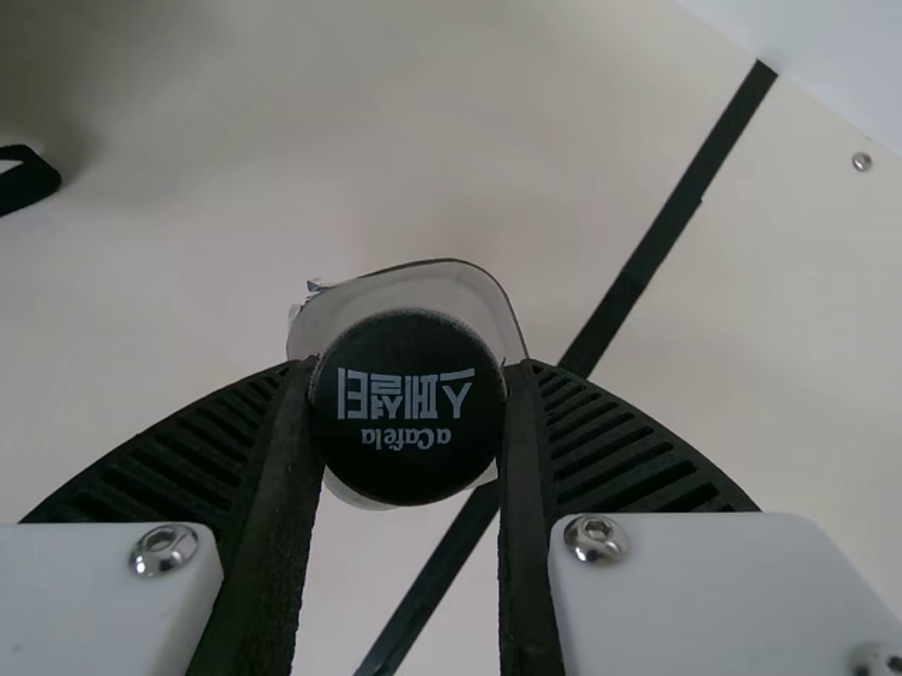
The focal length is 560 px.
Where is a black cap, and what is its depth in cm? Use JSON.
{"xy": [409, 395], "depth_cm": 10.5}
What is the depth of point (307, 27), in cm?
35.0
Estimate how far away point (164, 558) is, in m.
0.061
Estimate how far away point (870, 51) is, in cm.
33.4
